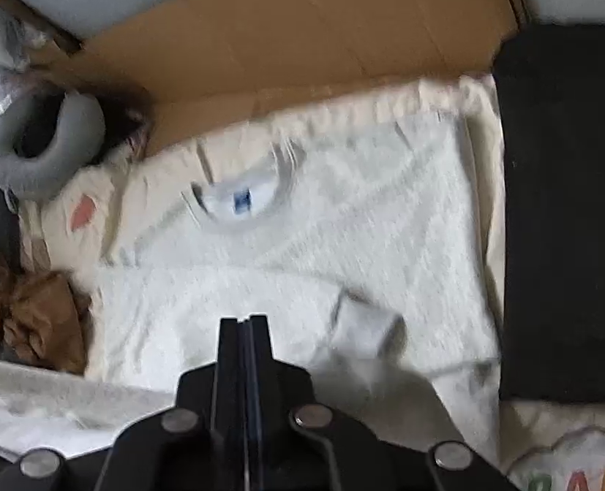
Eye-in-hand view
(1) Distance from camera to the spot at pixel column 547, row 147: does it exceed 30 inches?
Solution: No
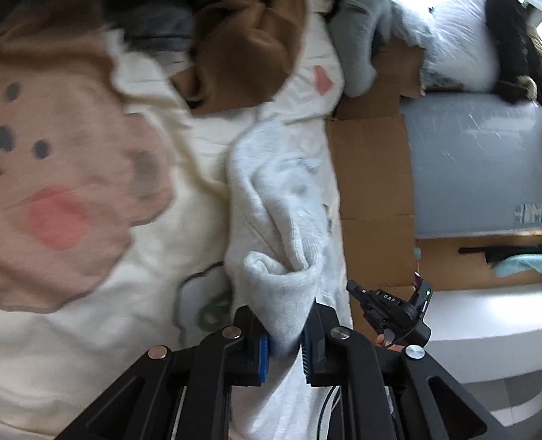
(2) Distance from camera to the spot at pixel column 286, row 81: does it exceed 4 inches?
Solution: Yes
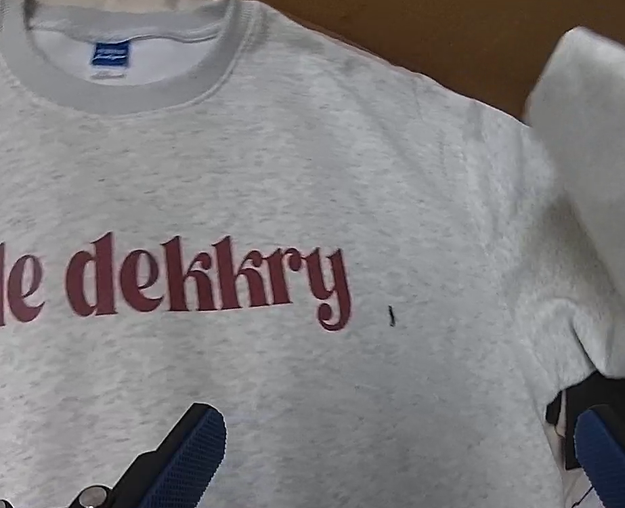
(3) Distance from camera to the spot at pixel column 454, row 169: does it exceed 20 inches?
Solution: No
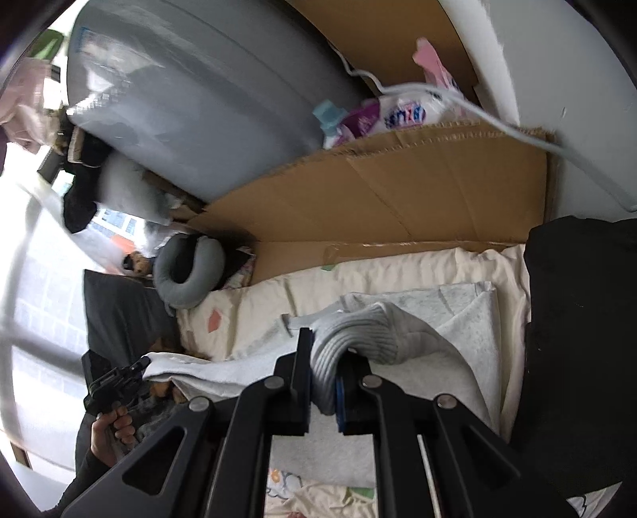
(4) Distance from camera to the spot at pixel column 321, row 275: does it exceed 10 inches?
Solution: Yes
